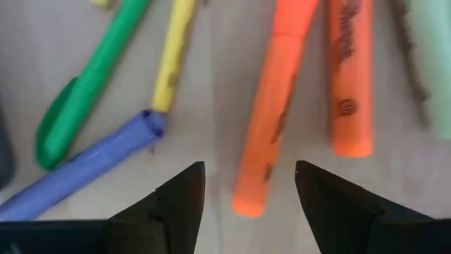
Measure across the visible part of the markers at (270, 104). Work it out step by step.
Real span ≈ 1.7 cm
Endpoints: (254, 100), (287, 109)
Apparent span = √((287 - 254)² + (109 - 100)²) = 34 px
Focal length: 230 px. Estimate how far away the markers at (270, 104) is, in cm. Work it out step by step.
Distance = focal length · real span / apparent span = 230 · 1.7 / 34 = 11.5 cm
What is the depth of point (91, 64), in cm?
12.0
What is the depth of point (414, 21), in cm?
10.7
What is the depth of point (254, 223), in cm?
14.8
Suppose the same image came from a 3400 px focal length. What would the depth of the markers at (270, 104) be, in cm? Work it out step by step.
Distance = focal length · real span / apparent span = 3400 · 1.7 / 34 = 170.0 cm
